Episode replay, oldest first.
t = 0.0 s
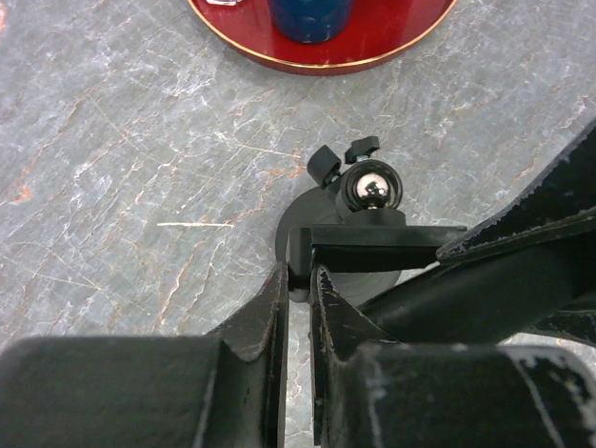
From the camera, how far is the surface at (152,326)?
319 millimetres
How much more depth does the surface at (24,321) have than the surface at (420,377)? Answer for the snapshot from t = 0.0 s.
291 millimetres
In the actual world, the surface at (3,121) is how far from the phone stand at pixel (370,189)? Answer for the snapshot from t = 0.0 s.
374 millimetres
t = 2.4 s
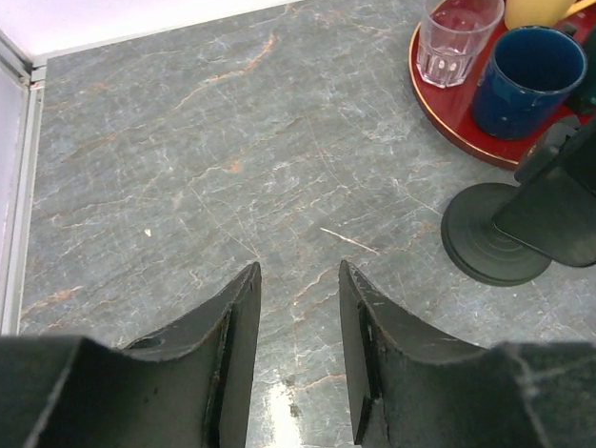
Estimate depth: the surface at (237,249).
413 millimetres
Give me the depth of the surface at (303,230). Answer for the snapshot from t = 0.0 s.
165 millimetres
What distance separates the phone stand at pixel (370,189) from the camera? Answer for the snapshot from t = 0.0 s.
211 millimetres
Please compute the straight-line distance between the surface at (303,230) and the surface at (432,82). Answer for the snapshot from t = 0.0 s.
277 millimetres
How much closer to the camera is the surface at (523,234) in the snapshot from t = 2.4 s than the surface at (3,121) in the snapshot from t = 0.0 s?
104 millimetres
